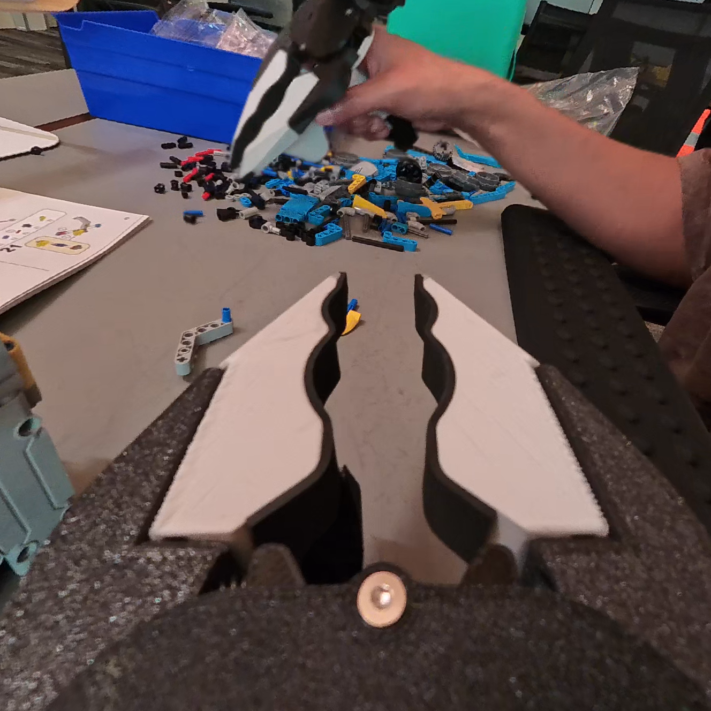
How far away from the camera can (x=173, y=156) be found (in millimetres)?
474

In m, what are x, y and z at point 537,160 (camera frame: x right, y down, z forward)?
(0.171, -0.185, 0.373)

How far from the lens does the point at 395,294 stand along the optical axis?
0.327 m

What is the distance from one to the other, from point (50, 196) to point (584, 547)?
44.7cm

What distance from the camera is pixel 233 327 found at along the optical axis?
0.904 ft

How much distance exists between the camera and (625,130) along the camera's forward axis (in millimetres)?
1121

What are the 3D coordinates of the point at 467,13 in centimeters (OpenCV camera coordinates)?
(32.3, -98.3, 111.9)

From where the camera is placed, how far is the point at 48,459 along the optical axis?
0.498 feet

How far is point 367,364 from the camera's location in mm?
266

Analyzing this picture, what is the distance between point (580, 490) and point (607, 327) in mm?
273

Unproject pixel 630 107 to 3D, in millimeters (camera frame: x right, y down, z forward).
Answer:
(793, -721, 1114)

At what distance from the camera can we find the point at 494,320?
0.319 m

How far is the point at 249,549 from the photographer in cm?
6.8

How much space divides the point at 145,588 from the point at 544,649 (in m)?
0.049

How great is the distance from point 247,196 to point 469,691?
429mm

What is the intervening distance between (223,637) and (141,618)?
1.3 cm

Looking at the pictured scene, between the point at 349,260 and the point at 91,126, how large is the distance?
15.09 inches

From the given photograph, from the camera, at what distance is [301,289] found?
12.46 inches
